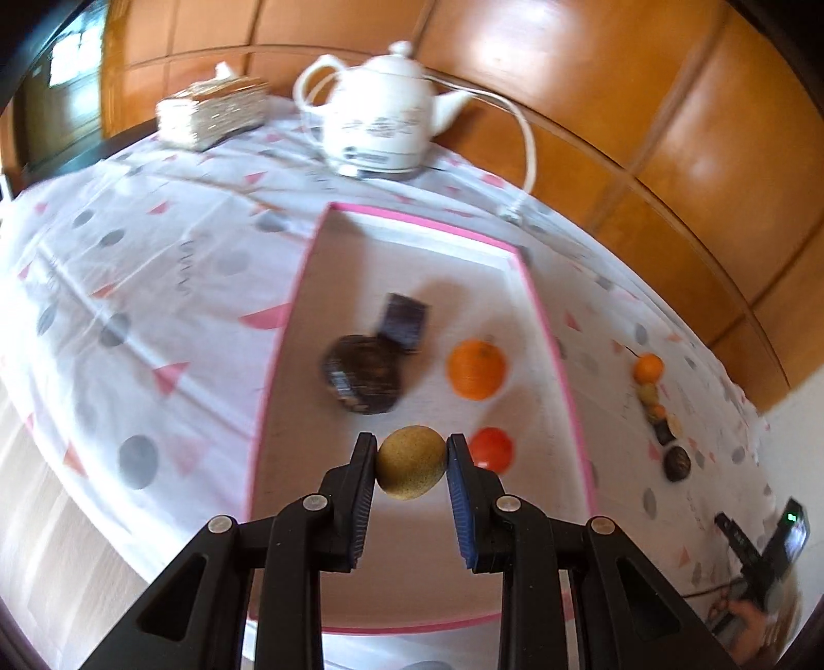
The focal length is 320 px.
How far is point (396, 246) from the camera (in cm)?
27.4
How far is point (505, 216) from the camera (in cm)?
35.8
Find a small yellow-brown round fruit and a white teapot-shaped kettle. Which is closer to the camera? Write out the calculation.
Small yellow-brown round fruit: pixel (410, 470), depth ≈ 10.4 cm
White teapot-shaped kettle: pixel (384, 121), depth ≈ 29.0 cm
Compare the depths: 10.4 < 29.0
Answer: small yellow-brown round fruit
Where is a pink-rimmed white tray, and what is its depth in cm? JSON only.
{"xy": [546, 330], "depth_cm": 23.0}
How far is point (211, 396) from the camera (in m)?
0.15
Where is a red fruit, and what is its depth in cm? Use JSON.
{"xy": [492, 450], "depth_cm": 16.2}
